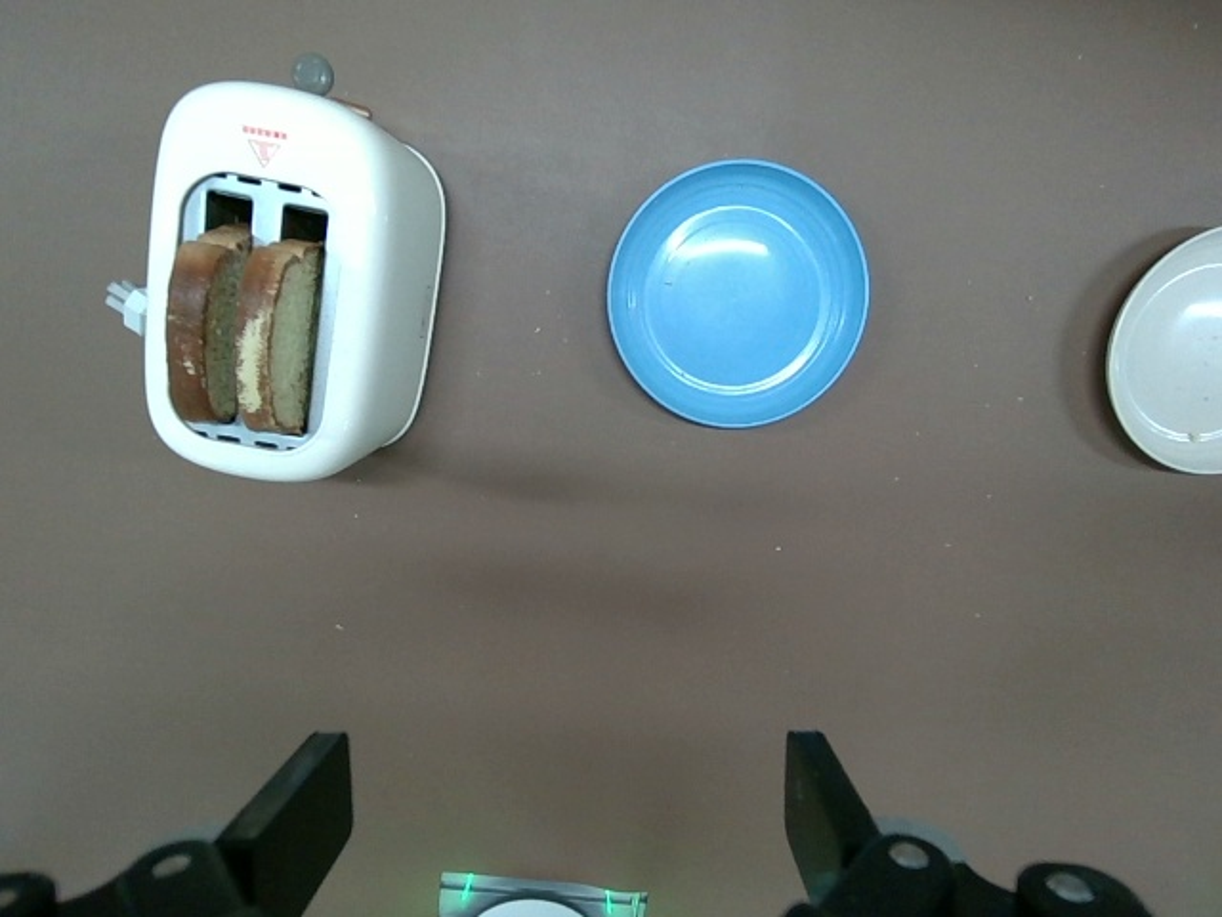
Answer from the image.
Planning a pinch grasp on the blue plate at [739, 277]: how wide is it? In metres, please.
Approximately 0.197 metres.

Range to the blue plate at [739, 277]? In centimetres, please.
Approximately 57.1 centimetres.

